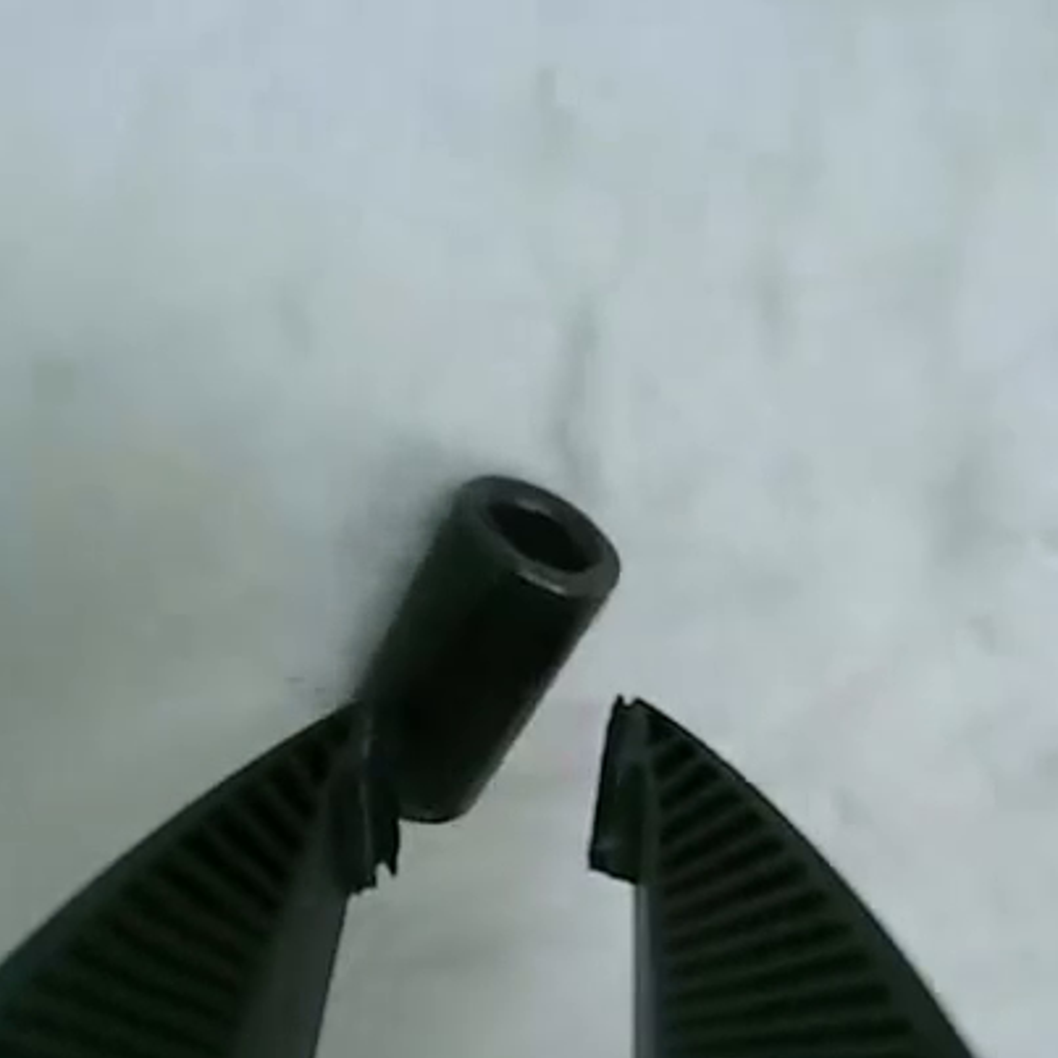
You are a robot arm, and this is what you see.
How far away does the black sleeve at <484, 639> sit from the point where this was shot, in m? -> It's about 0.118 meters away.
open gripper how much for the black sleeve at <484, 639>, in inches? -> About 0.7 inches.
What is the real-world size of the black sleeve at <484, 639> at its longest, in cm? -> Roughly 3.7 centimeters at its longest.
